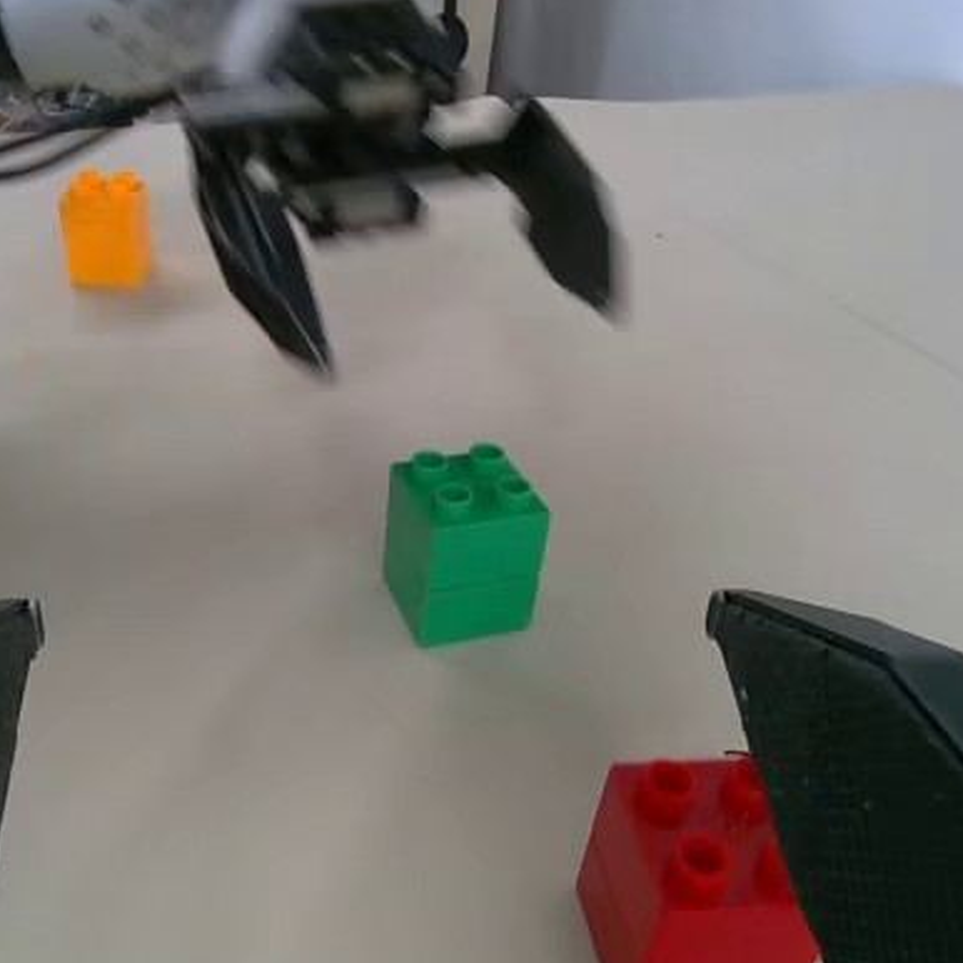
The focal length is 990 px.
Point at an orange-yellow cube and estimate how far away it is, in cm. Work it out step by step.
Position in the image: (103, 228)
Edge pixels: (99, 172), (114, 293)
Size in the image = sqrt((114 - 99)^2 + (293 - 172)^2) = 122 px
Actual size ≈ 4.9 cm
Distance = focal length * actual size / size in the image = 990 * 4.9 / 122 = 39.8 cm
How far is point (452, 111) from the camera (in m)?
0.271
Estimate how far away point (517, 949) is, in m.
0.183
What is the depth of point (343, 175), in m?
0.269
